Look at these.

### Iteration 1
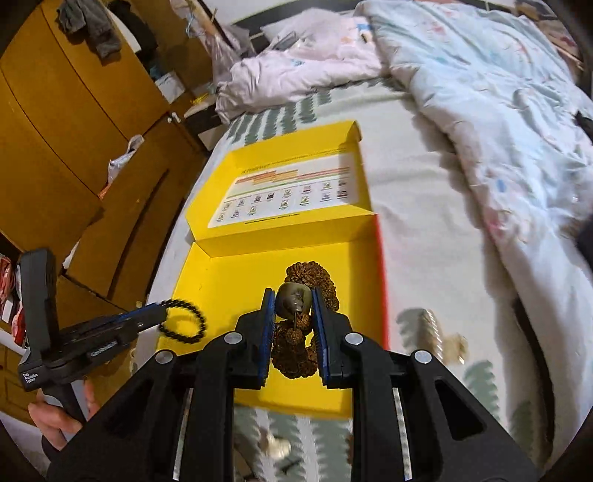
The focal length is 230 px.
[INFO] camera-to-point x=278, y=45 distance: 77 cm

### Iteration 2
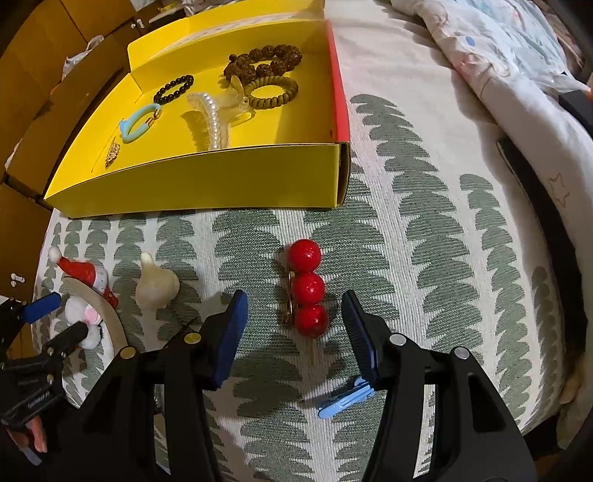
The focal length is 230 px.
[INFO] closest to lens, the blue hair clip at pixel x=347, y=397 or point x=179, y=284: the blue hair clip at pixel x=347, y=397
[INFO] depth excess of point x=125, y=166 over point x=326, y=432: 9 cm
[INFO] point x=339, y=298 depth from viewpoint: 13 cm
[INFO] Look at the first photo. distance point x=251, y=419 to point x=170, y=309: 22 cm
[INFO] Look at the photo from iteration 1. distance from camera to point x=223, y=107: 85 cm
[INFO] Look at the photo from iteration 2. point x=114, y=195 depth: 14 cm
